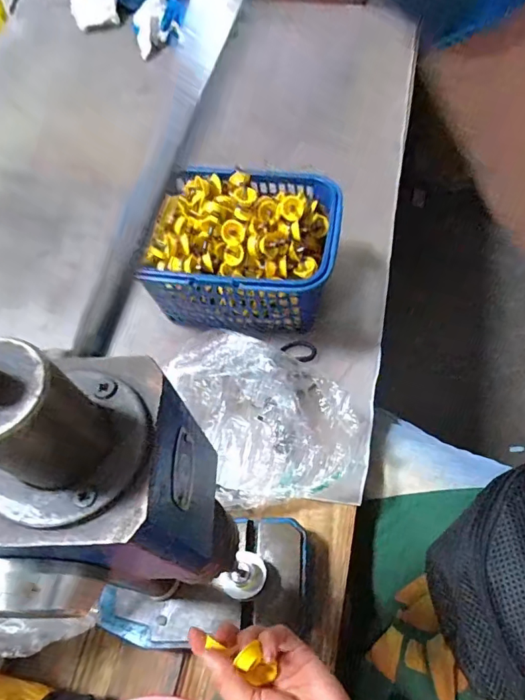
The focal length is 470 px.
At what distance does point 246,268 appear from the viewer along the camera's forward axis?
579 millimetres

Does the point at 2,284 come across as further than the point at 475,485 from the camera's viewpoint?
Yes

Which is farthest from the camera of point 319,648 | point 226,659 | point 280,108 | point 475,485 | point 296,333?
point 280,108

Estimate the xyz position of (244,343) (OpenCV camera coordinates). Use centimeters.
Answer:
(-1.4, 0.1, 51.5)

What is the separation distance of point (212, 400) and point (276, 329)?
0.123 m

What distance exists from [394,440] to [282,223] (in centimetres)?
28.5

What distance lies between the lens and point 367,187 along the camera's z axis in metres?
0.822

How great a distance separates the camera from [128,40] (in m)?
1.041

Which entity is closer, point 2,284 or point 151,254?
point 151,254

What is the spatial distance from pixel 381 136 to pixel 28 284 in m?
0.532

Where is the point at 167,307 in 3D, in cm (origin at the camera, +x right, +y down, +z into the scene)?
(-10.9, -4.0, 62.2)

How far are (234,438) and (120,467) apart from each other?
15.77 inches

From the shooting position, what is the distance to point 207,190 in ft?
2.036

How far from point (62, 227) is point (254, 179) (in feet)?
1.064

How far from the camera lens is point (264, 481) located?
20.29 inches

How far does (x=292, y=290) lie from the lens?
52.4 cm

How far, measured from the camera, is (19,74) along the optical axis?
976 mm

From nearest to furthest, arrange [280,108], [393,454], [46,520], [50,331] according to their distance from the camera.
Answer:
[46,520], [393,454], [50,331], [280,108]

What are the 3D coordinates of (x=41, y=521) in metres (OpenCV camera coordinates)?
(-0.066, 0.054, 0.145)

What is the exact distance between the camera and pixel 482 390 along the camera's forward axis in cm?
117.1

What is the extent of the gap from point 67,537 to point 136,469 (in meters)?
0.028

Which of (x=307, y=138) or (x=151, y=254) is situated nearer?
(x=151, y=254)

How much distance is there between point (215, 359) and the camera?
51.6 cm
